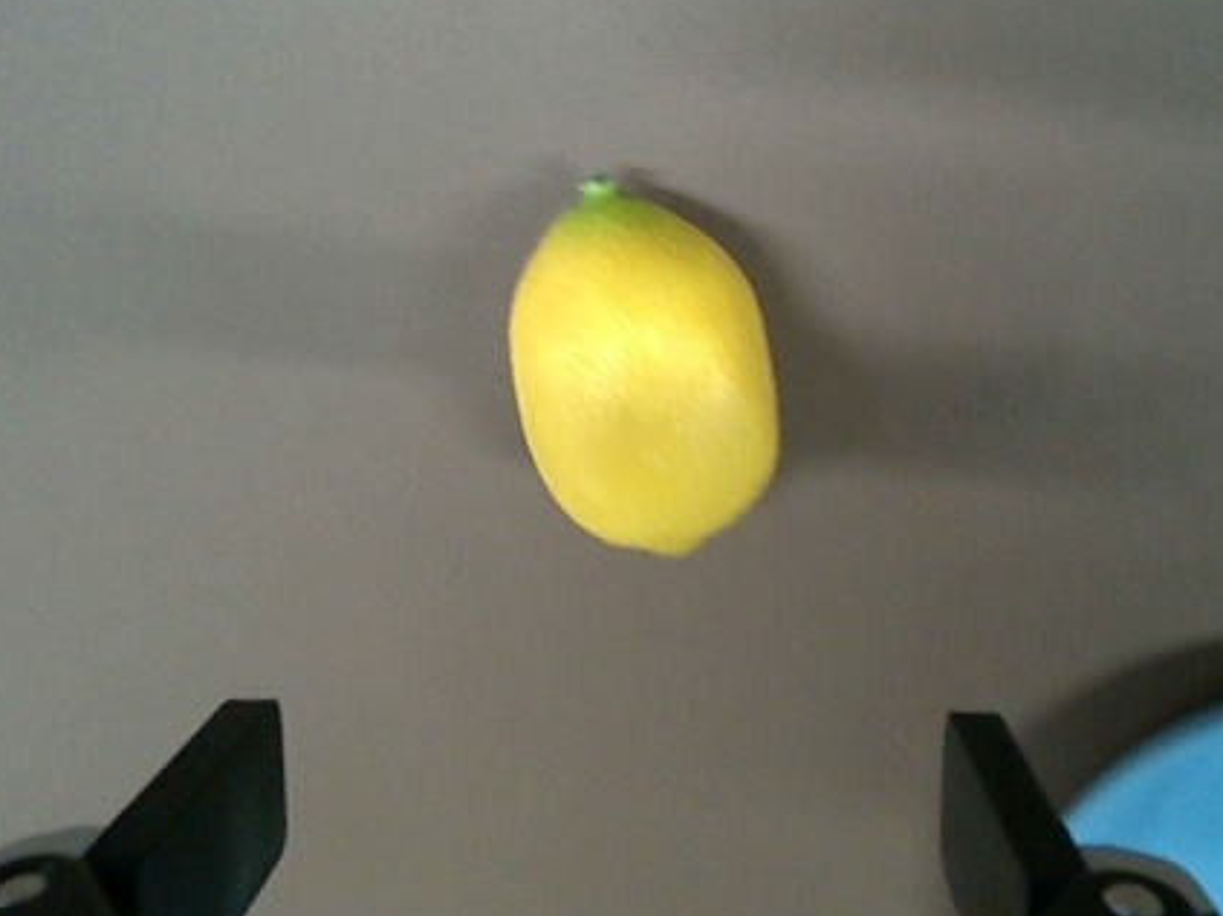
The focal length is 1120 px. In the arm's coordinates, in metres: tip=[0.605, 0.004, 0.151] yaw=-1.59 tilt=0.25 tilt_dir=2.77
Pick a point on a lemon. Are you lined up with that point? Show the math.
Lemon: at (640, 365)
Spot straight below the gripper: (676, 478)
Error right in the image ~ -0.008 m
Error up in the image ~ 0.027 m
Image right, in the arm's axes = (cos(yaw), sin(yaw)) = (cos(-1.59), sin(-1.59)) = (-0.019, -1.000)
Image up, in the arm's axes = (-sin(yaw), cos(yaw)) = (1.000, -0.019)
Move = error right * image right + error up * image up = -0.008 * (-0.019, -1.000) + 0.027 * (1.000, -0.019) = (0.027, 0.007) m
Target = tip + move = (0.605, 0.004) + (0.027, 0.007) = (0.632, 0.011) m
Length of the move = sqrt(0.027**2 + 0.007**2) = 0.028 m
Lined up (within 0.02 m)? 0.028 >= 0.02, so no
